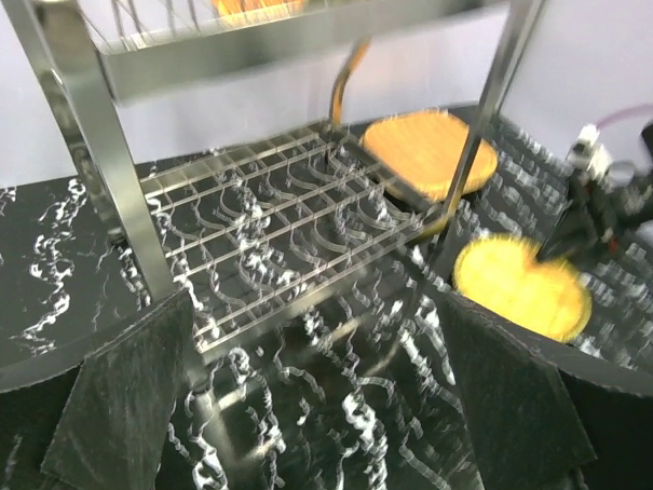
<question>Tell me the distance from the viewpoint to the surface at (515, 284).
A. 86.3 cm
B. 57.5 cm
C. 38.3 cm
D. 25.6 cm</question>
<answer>B</answer>
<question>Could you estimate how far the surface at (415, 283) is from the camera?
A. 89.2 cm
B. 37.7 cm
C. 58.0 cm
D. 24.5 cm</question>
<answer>C</answer>
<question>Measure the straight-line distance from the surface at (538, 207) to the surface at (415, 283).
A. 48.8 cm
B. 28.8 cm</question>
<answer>B</answer>
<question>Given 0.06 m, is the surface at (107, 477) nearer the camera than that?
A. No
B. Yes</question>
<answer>A</answer>
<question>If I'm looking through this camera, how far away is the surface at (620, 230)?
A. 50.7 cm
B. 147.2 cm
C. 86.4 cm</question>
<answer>A</answer>
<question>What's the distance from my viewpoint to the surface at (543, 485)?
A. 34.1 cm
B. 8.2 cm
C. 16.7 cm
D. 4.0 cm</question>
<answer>B</answer>
